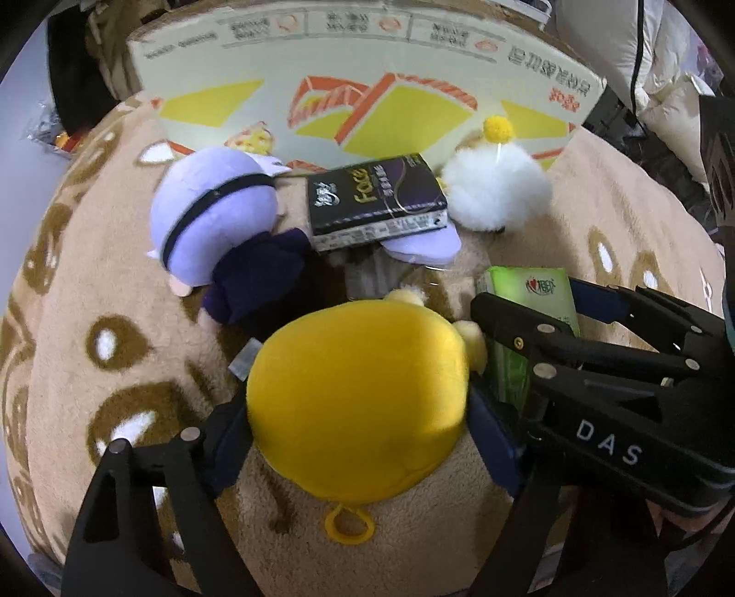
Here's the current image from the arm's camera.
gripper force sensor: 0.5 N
Q1. Identify the one closer to the camera: the round yellow plush toy @ [359, 399] or the black tissue pack @ [377, 202].
A1. round yellow plush toy

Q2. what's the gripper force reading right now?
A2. 0.5 N

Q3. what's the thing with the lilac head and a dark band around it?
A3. It's a plush doll in dark clothing.

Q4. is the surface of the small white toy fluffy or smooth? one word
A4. Fluffy

Q5. How far away does the white fluffy toy @ [496, 188] sit from the point where this was shot (millimeters)? Number only.
A5. 114

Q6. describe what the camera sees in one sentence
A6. A black gripper is around a yellow plush toy on a brown patterned blanket, with other small plush toys, a black pack, a green pack and a printed cardboard box nearby.

